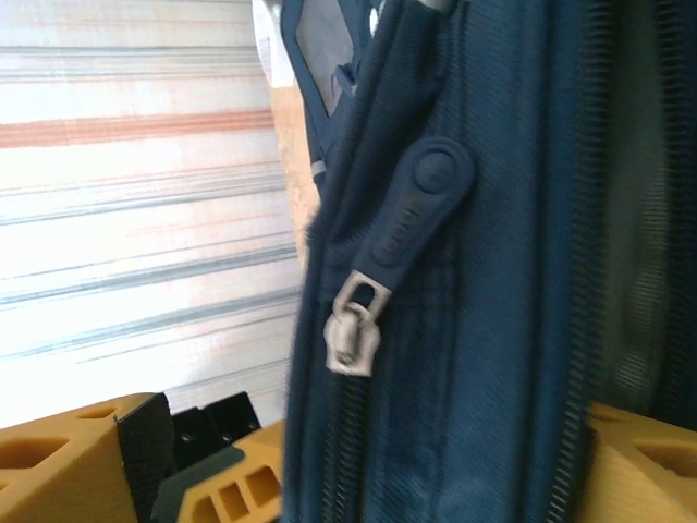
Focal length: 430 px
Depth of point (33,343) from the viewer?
approx. 23.5 in
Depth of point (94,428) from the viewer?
approx. 2.9 in
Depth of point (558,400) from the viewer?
approx. 3.1 in
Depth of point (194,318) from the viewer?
approx. 26.5 in
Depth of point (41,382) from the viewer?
approx. 23.6 in
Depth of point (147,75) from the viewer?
approx. 25.2 in
